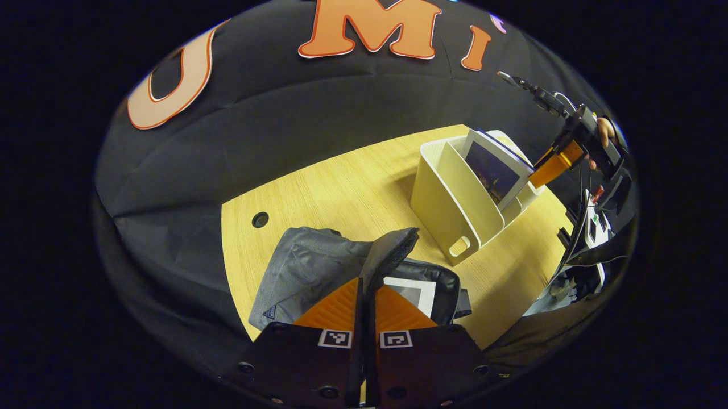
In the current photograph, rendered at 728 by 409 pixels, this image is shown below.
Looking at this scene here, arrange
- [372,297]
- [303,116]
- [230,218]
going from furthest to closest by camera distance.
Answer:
[230,218]
[303,116]
[372,297]

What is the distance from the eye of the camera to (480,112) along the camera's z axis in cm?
61.1

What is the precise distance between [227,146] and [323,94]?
27.9cm

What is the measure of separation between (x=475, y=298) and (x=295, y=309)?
0.39 m

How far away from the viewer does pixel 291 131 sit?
0.41 meters

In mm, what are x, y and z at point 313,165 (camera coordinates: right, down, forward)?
(-165, -172, 575)

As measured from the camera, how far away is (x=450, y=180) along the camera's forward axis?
15.47 inches

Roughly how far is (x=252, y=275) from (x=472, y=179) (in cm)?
56.5

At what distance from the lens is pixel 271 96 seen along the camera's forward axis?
0.928ft

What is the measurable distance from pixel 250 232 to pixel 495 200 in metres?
0.63

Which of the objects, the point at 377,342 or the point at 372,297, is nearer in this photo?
the point at 377,342

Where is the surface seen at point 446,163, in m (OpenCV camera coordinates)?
(0.193, -0.125, 0.380)

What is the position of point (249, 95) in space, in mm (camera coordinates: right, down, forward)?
(-237, -272, 249)

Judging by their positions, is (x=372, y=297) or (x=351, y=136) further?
(x=351, y=136)

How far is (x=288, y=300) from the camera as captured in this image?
0.30 m

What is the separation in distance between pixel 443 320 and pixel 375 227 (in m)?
0.29

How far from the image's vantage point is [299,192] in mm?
515

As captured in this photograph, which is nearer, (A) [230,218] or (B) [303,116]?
(B) [303,116]

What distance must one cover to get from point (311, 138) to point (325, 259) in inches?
14.50

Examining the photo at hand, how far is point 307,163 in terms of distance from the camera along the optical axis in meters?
0.55

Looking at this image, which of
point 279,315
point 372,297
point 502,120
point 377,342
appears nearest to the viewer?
point 377,342

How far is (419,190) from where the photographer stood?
15.72 inches

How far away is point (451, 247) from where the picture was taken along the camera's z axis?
37.8 centimetres
